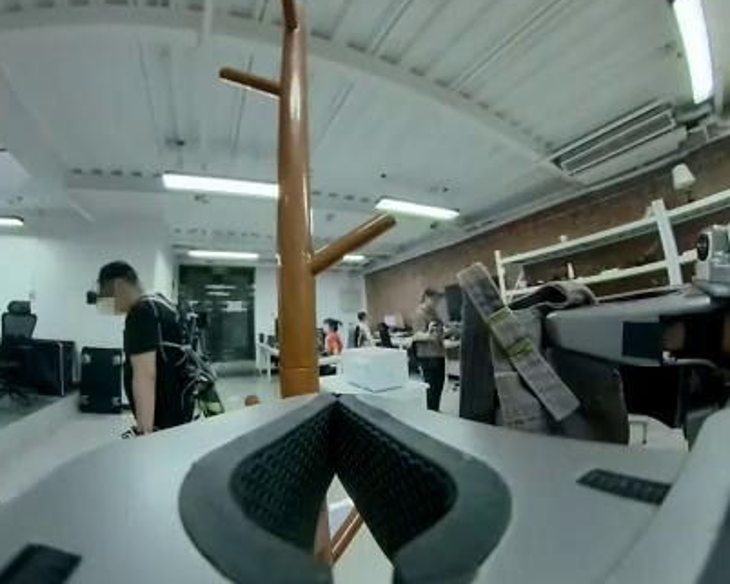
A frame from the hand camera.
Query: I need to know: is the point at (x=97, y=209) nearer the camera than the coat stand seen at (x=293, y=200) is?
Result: no
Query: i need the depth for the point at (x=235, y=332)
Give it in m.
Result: 4.903
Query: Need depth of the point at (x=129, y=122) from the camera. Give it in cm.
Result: 145.0
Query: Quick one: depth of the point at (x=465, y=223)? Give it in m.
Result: 4.457
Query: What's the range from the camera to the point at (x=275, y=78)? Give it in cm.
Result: 144.1
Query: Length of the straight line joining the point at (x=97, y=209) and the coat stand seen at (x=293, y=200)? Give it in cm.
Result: 431.6
